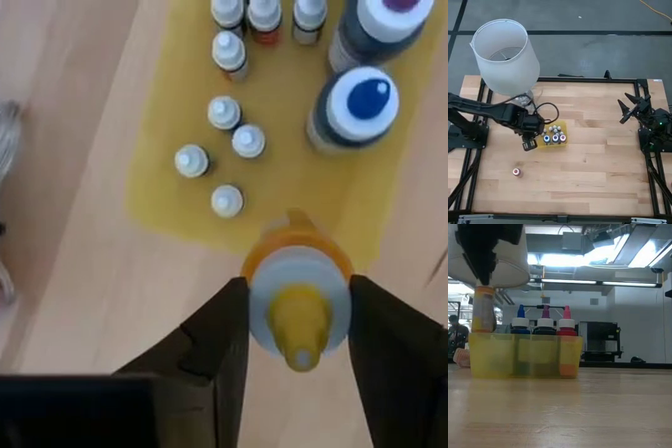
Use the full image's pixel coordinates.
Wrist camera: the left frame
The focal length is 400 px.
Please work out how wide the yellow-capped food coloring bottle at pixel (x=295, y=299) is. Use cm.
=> 3.5 centimeters.
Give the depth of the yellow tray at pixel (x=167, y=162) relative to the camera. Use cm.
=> 26.1 centimeters.
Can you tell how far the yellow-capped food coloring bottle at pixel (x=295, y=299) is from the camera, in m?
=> 0.093 meters.
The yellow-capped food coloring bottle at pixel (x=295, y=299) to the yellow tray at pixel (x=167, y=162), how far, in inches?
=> 7.5 inches.
